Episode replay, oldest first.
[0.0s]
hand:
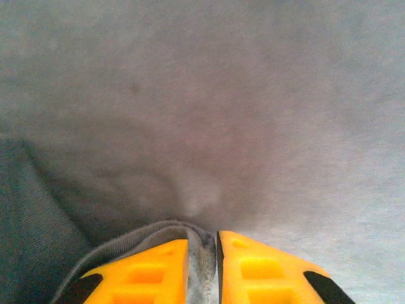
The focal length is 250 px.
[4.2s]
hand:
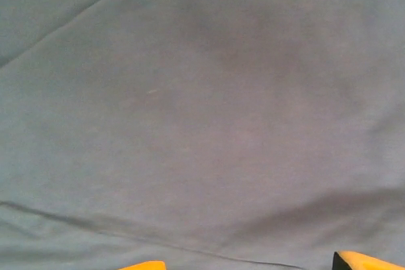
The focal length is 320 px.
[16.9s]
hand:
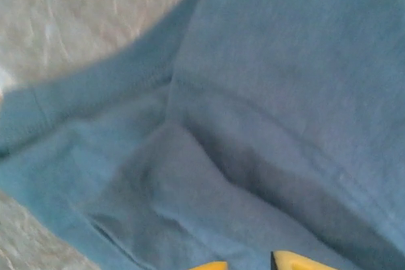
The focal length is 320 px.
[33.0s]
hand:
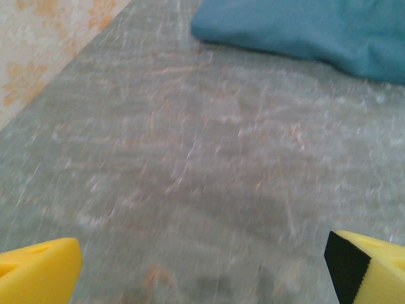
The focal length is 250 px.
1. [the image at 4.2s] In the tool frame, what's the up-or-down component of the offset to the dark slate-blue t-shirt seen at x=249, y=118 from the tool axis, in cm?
up: 1.7
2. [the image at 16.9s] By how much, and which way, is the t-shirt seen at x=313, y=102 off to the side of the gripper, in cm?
right: 3.1
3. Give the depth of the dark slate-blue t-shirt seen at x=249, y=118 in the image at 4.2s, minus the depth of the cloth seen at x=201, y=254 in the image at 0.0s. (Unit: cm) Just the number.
6.9
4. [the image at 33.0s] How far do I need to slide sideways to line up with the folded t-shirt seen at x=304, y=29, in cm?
right: 8.4
